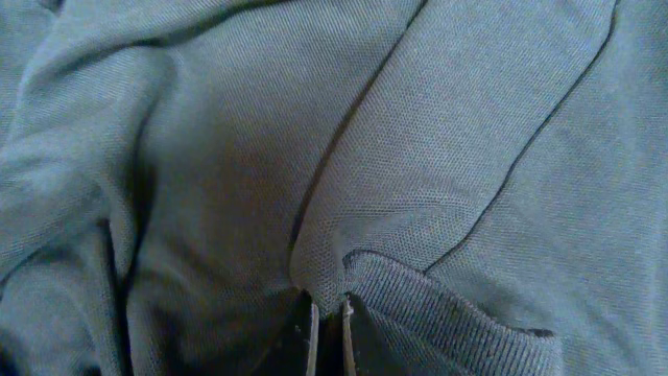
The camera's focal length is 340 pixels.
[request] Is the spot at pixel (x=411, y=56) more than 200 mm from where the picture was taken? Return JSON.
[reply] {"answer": false}
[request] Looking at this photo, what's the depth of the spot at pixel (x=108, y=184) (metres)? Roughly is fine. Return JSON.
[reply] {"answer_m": 0.10}
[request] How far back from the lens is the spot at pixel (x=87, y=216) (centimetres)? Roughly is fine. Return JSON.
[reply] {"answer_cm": 10}
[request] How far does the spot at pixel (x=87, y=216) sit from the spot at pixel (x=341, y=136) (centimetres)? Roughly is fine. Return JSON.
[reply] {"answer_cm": 8}
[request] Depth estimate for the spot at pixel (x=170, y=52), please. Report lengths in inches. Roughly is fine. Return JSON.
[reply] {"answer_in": 4}
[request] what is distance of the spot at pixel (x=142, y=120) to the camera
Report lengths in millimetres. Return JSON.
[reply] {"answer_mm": 106}
